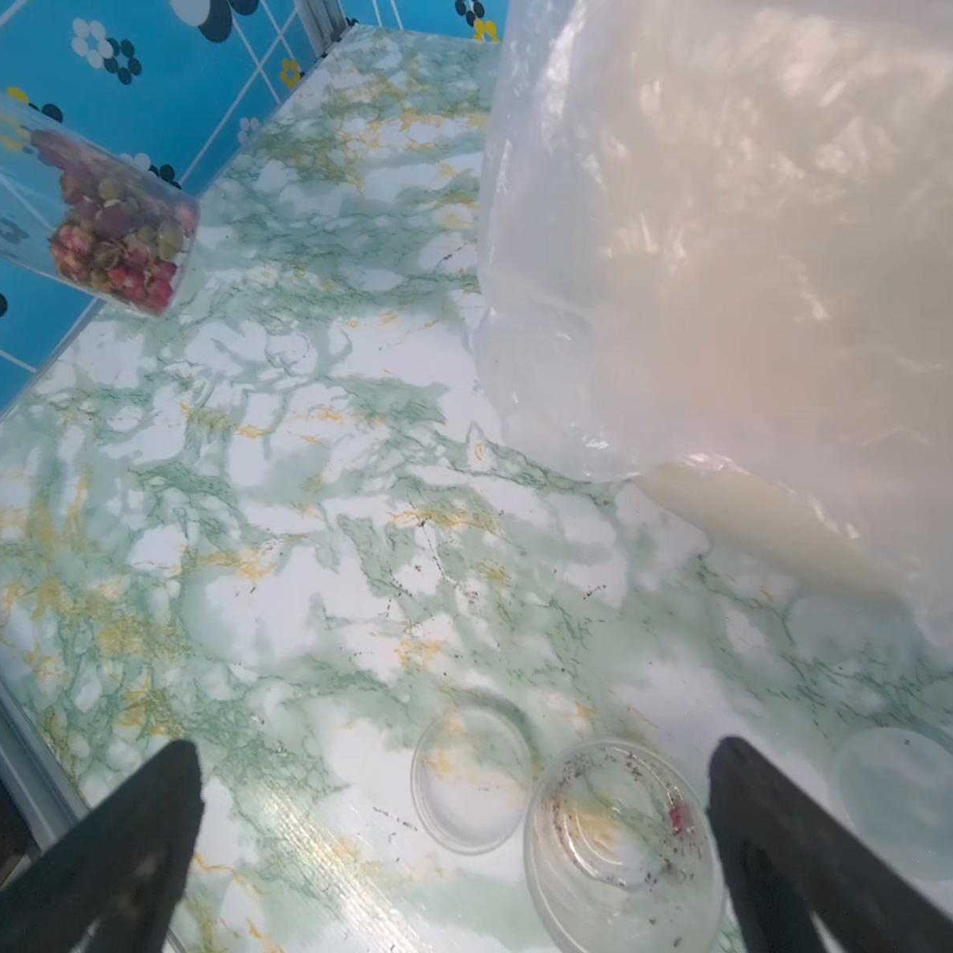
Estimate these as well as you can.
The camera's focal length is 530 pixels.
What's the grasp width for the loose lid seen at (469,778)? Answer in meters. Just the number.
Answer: 0.067
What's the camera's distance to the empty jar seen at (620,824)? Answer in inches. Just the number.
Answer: 10.6
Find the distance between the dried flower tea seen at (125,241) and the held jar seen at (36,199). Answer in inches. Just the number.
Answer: 1.3
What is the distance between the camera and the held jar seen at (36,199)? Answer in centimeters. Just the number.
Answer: 21.6
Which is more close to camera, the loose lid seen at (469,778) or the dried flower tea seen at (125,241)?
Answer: dried flower tea
